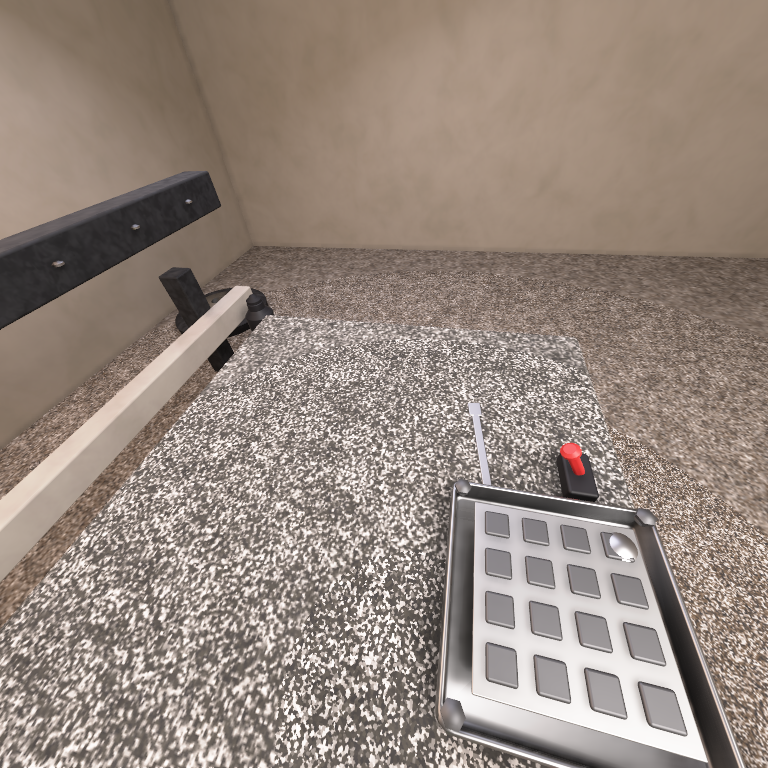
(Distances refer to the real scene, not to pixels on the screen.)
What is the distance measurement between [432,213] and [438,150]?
49.7 centimetres

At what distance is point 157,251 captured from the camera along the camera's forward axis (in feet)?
8.330

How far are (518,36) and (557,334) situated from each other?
6.762 feet

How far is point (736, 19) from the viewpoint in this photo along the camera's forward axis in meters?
1.923

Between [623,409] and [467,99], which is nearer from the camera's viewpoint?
[623,409]

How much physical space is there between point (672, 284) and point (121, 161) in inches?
167.32

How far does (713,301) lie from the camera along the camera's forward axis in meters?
2.330

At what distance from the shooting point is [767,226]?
257.9cm

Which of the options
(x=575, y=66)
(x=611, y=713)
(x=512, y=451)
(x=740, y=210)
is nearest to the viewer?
(x=611, y=713)

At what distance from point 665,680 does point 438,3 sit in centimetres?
341.4

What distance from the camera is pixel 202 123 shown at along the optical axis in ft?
9.271

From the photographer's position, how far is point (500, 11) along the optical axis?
6.876 feet

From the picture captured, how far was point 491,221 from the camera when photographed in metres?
2.987

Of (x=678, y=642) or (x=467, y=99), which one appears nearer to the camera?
(x=678, y=642)

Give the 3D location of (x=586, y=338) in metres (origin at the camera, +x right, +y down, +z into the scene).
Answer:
(1.368, -0.307, 2.122)

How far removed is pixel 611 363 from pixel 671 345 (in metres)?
0.468

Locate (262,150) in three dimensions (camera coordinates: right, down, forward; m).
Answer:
(-1.153, -2.216, 2.979)

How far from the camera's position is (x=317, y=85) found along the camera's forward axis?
2562 millimetres

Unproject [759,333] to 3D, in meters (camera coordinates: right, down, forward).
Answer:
(2.448, -0.329, 2.047)

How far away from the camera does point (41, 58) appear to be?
68.85 inches

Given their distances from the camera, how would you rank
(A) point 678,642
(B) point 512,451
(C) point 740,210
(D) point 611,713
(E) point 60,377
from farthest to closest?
(C) point 740,210 > (E) point 60,377 > (B) point 512,451 > (A) point 678,642 > (D) point 611,713

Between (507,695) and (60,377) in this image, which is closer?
(507,695)

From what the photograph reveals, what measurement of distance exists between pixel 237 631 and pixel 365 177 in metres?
3.394
